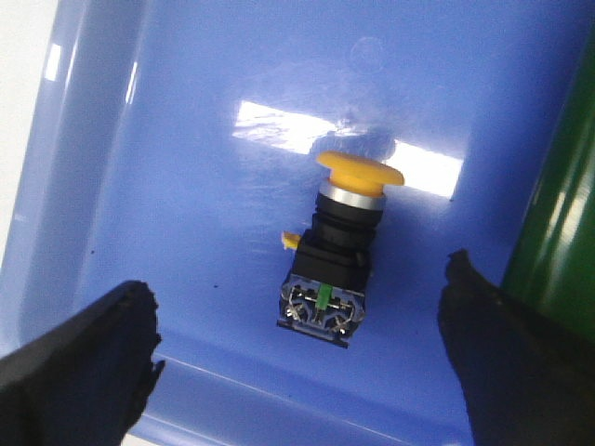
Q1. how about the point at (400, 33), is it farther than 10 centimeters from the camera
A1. yep

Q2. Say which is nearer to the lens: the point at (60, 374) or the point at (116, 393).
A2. point at (60, 374)

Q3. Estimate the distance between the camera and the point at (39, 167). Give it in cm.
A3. 20.6

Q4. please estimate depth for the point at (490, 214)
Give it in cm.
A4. 20.6

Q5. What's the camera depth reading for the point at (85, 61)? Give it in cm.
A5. 19.9

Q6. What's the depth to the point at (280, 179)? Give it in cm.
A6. 21.7

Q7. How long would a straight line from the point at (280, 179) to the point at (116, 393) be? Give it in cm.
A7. 13.6

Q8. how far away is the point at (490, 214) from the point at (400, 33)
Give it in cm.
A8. 9.0

